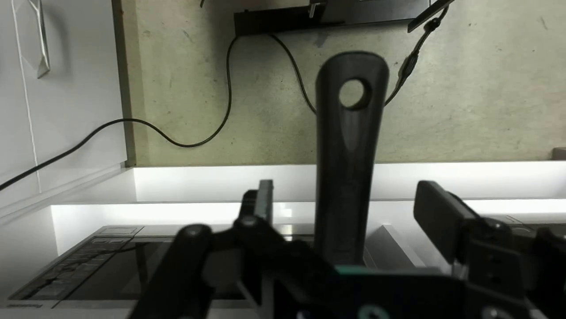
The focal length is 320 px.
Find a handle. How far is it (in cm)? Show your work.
Position in the image: (346, 124)
Opposite edges: (317, 153), (373, 161)
Size in the image = √((373 − 317)² + (161 − 153)²) = 57 px
Physical size ≈ 2.5 cm
Distance from the camera = focal length × physical size / size in the image = 320 × 2.5 / 57 = 14.0 cm
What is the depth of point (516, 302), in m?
0.077
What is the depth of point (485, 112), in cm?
112.3
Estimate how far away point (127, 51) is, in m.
1.164
